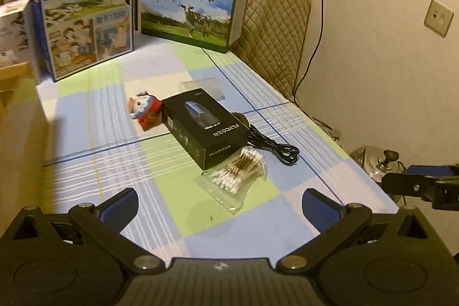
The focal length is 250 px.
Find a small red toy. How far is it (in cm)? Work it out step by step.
Pixel: (145, 112)
Edges: (138, 93), (155, 126)
Size in pixels = √((155 - 138)² + (126 - 93)²) = 37 px
Real size ≈ 6.1 cm
Depth = focal length · real size / size in pixels = 250 · 6.1 / 37 = 41.2 cm
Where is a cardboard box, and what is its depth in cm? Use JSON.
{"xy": [9, 132], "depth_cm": 20.1}
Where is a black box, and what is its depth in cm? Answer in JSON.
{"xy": [205, 126], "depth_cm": 35.5}
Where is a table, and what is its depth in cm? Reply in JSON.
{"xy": [167, 225], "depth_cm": 28.0}
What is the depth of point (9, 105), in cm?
20.6
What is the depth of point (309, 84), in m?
1.049
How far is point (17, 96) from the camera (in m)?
0.235
